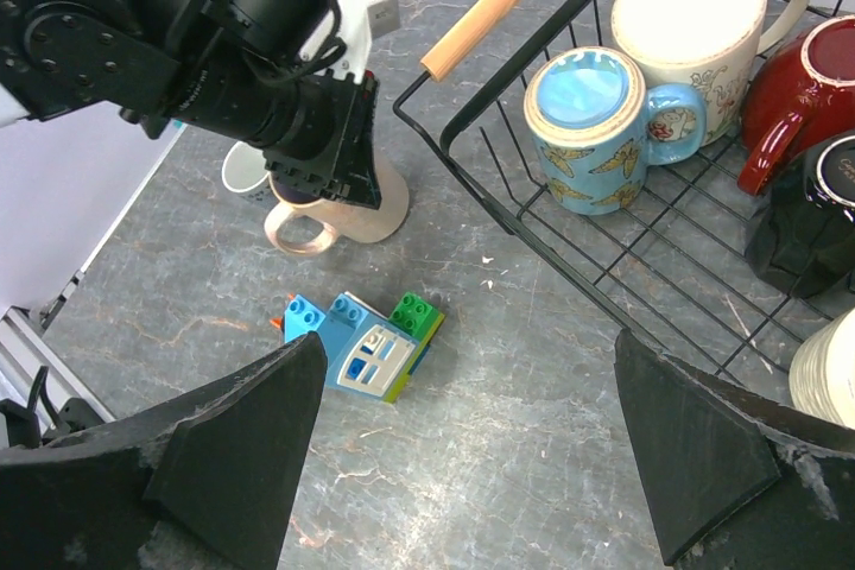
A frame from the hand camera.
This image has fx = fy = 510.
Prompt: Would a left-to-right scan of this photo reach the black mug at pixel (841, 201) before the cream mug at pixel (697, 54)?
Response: No.

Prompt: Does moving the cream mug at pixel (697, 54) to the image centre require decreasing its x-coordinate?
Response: Yes.

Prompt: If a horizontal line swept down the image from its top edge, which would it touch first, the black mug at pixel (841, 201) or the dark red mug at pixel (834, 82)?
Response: The dark red mug.

